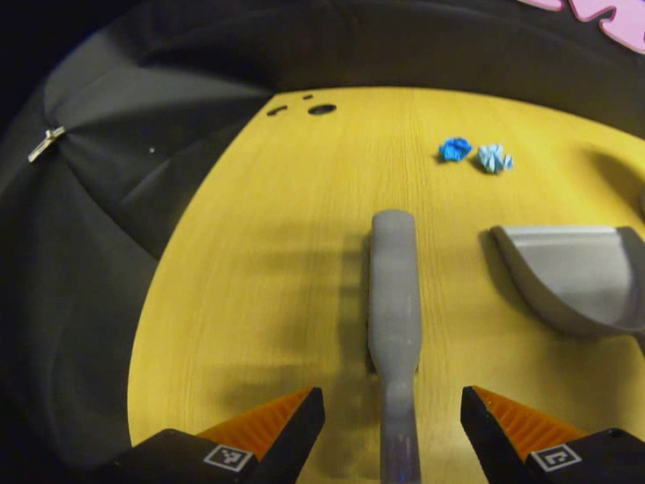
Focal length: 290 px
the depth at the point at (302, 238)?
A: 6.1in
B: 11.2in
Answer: B: 11.2in
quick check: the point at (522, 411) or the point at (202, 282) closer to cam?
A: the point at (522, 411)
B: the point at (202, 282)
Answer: A: the point at (522, 411)
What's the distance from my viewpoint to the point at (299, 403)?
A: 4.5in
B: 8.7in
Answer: A: 4.5in
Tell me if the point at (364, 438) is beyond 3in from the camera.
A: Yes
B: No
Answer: A: Yes
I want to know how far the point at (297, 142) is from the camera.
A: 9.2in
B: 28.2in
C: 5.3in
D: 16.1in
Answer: D: 16.1in
